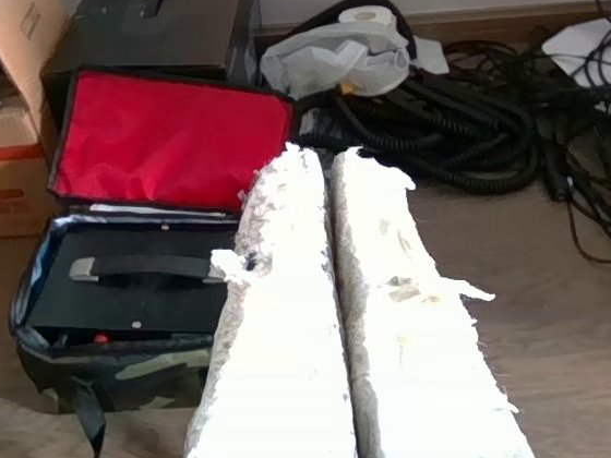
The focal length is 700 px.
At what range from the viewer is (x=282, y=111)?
2.884 ft

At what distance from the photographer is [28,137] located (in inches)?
36.01

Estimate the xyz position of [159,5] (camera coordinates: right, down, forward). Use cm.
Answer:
(-21.8, -33.1, 102.7)

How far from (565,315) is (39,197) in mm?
733

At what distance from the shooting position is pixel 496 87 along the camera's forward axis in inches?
47.68

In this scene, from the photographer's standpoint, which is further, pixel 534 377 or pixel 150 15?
pixel 150 15

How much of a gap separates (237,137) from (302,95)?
0.32 metres

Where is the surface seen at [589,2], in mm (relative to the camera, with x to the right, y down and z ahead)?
(517, -415, 1309)

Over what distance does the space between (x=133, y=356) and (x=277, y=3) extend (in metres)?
0.79

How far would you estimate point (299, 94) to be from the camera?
3.804ft

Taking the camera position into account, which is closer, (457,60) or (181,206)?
(181,206)

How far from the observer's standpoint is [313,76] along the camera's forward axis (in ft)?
3.67

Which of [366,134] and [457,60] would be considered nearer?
[366,134]

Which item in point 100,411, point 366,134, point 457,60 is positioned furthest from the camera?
point 457,60

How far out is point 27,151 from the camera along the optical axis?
0.93 m

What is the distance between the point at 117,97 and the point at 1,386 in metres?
0.40

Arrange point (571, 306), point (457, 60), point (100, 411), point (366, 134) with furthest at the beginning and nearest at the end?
1. point (457, 60)
2. point (366, 134)
3. point (571, 306)
4. point (100, 411)

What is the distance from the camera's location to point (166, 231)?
85.2cm

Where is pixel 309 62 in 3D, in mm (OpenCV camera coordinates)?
(3, -263, 1111)

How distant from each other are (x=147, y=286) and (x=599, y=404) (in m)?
0.53

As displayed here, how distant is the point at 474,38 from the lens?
4.369ft

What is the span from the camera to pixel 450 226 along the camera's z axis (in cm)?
102.2

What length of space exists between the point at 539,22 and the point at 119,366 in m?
1.01
